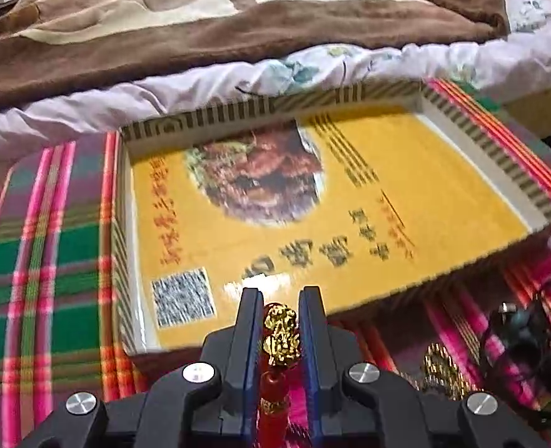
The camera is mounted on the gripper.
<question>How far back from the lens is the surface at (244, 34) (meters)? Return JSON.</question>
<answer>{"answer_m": 0.689}</answer>
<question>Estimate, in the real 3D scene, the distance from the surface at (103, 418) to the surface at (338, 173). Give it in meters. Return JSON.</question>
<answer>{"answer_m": 0.283}</answer>
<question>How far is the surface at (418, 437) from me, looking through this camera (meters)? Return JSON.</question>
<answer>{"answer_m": 0.060}</answer>
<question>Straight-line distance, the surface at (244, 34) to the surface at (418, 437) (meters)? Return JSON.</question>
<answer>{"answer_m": 0.756}</answer>
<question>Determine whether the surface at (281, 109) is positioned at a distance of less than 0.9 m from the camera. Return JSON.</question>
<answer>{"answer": true}</answer>
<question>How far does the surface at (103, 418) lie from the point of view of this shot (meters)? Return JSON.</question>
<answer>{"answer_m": 0.067}</answer>
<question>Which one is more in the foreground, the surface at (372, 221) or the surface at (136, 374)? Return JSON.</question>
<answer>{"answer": "surface at (136, 374)"}</answer>
